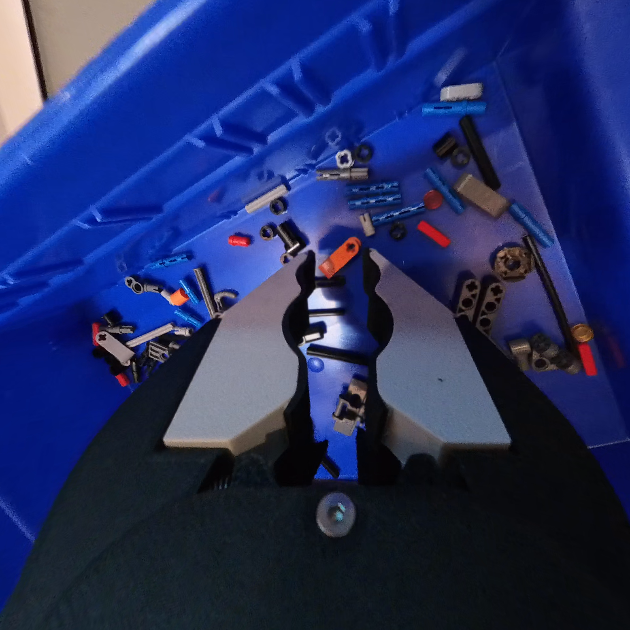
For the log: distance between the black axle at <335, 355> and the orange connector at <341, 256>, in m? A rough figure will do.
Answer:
0.05 metres
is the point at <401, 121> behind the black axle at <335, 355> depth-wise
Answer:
No
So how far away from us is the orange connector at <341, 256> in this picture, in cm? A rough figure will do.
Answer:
15 centimetres
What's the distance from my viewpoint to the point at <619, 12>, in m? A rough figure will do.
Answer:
0.07 metres
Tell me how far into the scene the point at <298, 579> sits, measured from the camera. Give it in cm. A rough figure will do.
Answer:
5 centimetres
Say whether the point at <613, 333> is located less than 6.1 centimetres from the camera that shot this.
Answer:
No
